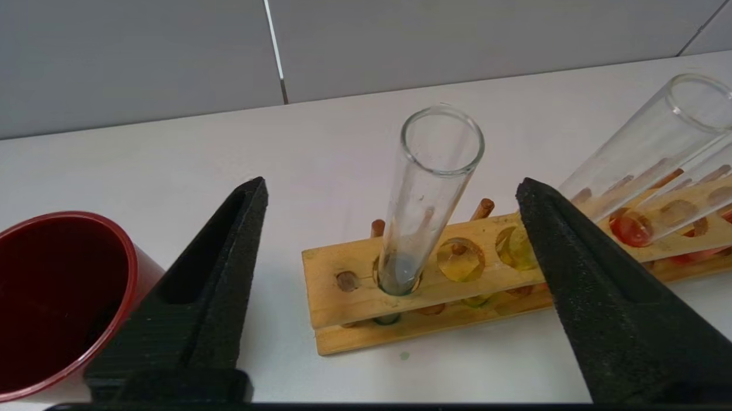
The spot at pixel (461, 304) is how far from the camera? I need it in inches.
9.5in.
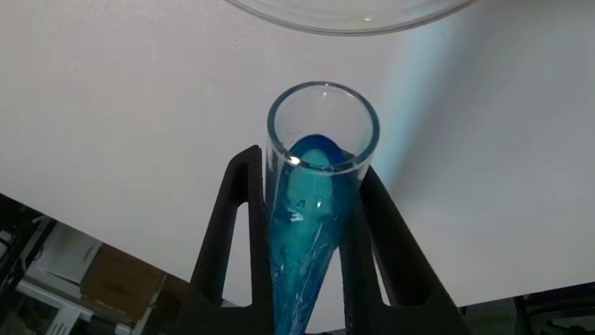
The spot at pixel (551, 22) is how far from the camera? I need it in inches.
5.4in.
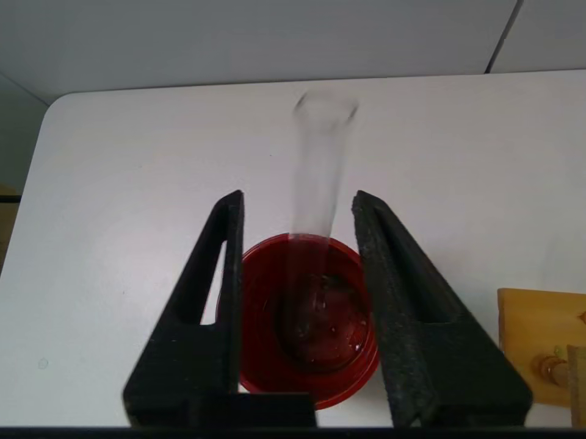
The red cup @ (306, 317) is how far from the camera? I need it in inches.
10.7in.
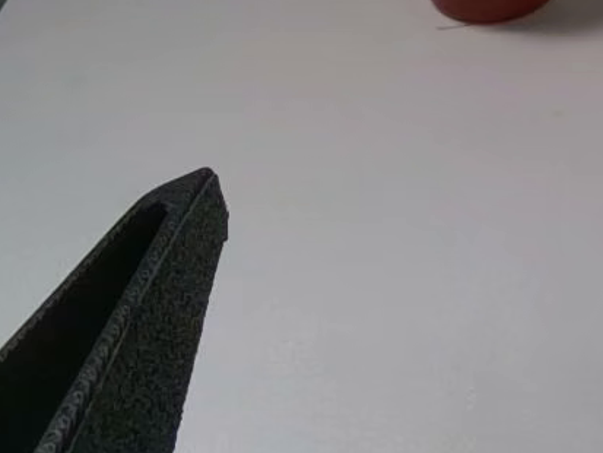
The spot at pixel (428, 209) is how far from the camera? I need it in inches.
15.6in.
